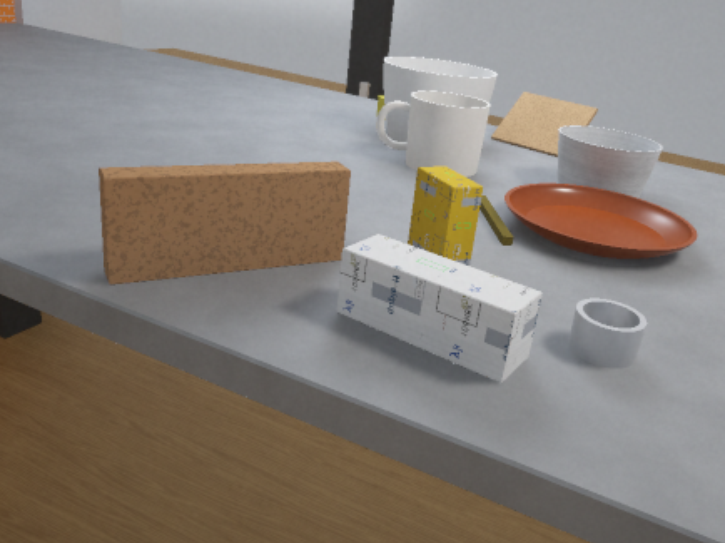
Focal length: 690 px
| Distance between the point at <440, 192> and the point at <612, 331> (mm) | 167 |
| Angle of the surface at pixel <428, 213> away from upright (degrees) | 0 |
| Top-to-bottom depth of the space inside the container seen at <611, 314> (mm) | 21 |
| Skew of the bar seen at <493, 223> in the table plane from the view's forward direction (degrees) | 5 |
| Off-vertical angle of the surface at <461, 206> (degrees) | 0 |
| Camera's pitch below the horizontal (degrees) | 24 |
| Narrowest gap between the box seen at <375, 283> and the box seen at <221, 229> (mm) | 61 |
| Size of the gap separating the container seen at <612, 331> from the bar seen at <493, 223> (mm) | 162 |
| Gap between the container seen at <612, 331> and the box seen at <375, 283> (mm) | 36 |
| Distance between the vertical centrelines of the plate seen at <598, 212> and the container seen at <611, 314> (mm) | 250 |
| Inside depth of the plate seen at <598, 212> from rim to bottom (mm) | 17 |
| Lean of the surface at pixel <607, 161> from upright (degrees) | 9 |
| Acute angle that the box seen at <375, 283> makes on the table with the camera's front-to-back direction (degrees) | 56 |
